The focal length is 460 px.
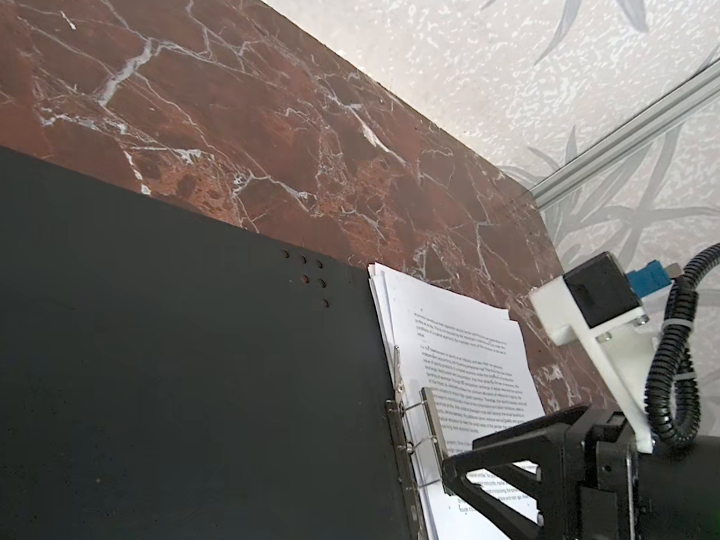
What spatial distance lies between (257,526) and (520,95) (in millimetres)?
644

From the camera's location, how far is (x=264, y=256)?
0.302m

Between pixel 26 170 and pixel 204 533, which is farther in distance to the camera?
pixel 26 170

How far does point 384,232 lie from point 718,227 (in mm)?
544

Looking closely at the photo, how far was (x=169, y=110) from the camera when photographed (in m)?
0.307

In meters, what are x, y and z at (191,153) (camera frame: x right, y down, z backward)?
(-0.110, -0.070, -0.303)

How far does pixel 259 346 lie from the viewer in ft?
0.870

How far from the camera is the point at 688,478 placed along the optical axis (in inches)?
7.96

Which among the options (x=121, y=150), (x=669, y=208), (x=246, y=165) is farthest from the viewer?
(x=669, y=208)

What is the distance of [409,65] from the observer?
59.9 cm

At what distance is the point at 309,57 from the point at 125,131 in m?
0.251

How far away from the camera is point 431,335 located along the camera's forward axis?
394mm

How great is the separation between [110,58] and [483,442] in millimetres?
334

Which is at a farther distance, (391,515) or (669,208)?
(669,208)

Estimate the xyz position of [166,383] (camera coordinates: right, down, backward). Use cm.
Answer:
(-9.4, 5.2, -21.8)

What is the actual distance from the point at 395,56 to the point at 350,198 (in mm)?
258

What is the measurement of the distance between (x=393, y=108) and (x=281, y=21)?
15.9 cm

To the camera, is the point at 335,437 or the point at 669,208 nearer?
the point at 335,437

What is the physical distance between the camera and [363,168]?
452 millimetres

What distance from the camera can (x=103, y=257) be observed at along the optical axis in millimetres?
227

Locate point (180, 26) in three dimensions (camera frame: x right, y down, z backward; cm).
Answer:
(-13.6, -17.0, -35.6)

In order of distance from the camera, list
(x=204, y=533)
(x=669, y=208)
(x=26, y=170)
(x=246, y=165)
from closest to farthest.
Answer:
(x=204, y=533), (x=26, y=170), (x=246, y=165), (x=669, y=208)

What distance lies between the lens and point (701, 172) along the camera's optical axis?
0.697 meters
